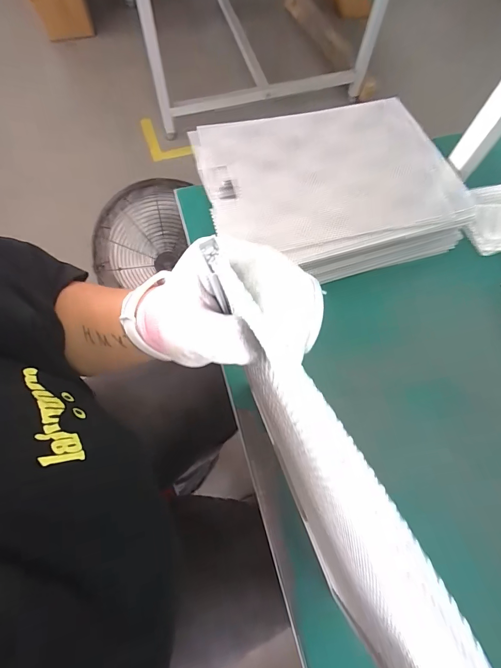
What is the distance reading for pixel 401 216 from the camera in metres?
0.48

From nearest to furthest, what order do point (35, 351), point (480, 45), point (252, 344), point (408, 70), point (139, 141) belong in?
1. point (252, 344)
2. point (35, 351)
3. point (480, 45)
4. point (408, 70)
5. point (139, 141)

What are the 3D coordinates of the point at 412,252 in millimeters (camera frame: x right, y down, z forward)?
(245, -123, 522)

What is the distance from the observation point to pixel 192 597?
47.4 cm

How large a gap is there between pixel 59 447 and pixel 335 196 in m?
0.45

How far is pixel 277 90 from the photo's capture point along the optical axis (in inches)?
61.53

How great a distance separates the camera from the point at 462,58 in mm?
1426

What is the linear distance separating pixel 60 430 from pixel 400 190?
502mm

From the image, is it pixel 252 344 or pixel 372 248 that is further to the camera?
pixel 372 248

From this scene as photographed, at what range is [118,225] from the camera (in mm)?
981

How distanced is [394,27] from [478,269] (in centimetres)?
144.0

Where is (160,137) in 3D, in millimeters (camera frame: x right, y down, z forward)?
(-428, -933, 1640)

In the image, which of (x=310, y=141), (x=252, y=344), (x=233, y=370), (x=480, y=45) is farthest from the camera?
(x=480, y=45)

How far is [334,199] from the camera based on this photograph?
48.8 cm

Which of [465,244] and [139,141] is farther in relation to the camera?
[139,141]

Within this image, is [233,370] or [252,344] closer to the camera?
[252,344]

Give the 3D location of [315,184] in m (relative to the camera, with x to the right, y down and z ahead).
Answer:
(0.095, -0.217, 0.500)

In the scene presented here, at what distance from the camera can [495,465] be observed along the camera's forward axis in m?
0.38

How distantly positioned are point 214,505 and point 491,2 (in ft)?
6.28

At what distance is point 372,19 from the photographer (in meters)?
1.41

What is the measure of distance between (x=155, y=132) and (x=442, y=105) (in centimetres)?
133.0

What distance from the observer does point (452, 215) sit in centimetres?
48.9

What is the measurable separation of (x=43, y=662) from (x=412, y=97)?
206.9cm
